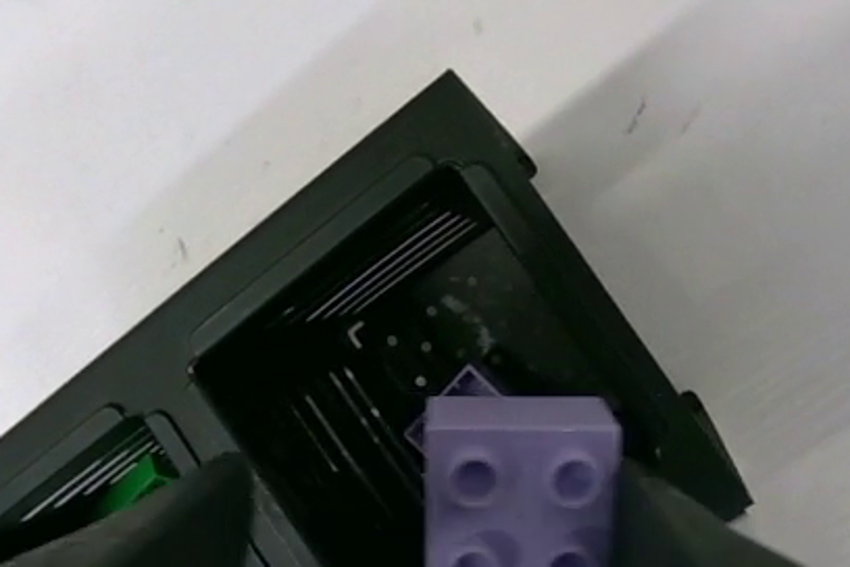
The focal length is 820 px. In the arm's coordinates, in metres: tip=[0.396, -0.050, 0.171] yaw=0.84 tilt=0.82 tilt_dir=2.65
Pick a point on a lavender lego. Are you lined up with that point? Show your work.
Lavender lego: pixel (517, 472)
Where the gripper would land if lowered straight down: (423, 476)
Error right in the picture: about 0.019 m
Error up in the picture: about 0.004 m
Picture right, in the arm's axes = (cos(yaw), sin(yaw)) = (cos(0.84), sin(0.84)) = (0.667, 0.745)
Picture up, in the arm's axes = (-sin(yaw), cos(yaw)) = (-0.745, 0.667)
Move = error right * picture right + error up * picture up = 0.019 * (0.667, 0.745) + 0.004 * (-0.745, 0.667) = (0.010, 0.017) m
New position = tip + move = (0.396, -0.050) + (0.010, 0.017) = (0.406, -0.033) m
Distance to move = sqrt(0.010^2 + 0.017^2) = 0.01972 m
Lined up (within 0.02 m)? 0.01972 < 0.02, so yes
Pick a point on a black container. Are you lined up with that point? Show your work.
Black container: pixel (421, 303)
Where the gripper would land if lowered straight down: (423, 476)
Error right in the picture: about -0.039 m
Error up in the picture: about 0.031 m
Picture right, in the arm's axes = (cos(yaw), sin(yaw)) = (cos(0.84), sin(0.84)) = (0.667, 0.745)
Picture up, in the arm's axes = (-sin(yaw), cos(yaw)) = (-0.745, 0.667)
Move = error right * picture right + error up * picture up = -0.039 * (0.667, 0.745) + 0.031 * (-0.745, 0.667) = (-0.049, -0.008) m
New position = tip + move = (0.396, -0.050) + (-0.049, -0.008) = (0.347, -0.058) m
Distance to move = sqrt((-0.049)^2 + (-0.008)^2) = 0.050 m
Lined up (within 0.02 m)? 0.050 >= 0.02, so no
